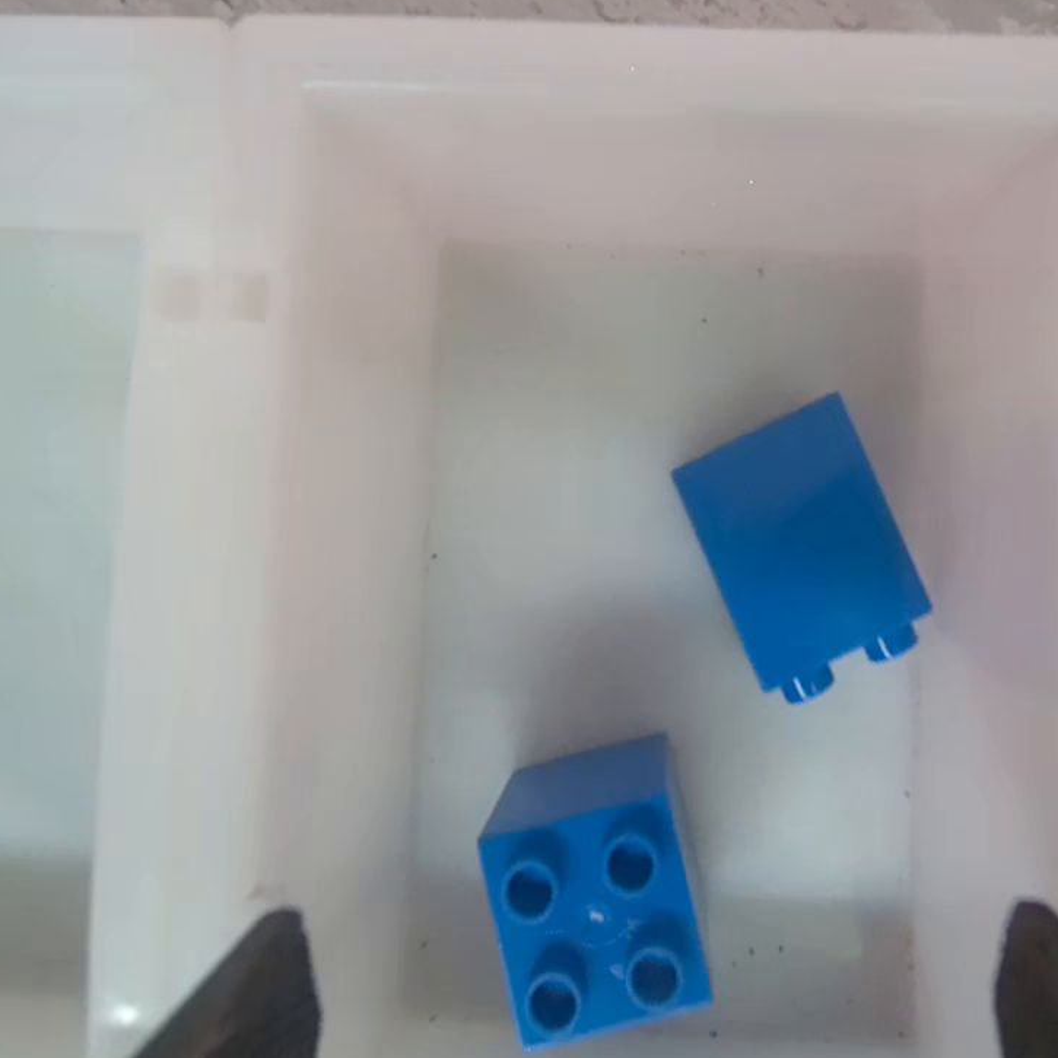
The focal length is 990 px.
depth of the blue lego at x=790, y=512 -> 0.166 m
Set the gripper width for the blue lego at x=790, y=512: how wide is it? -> 0.031 m
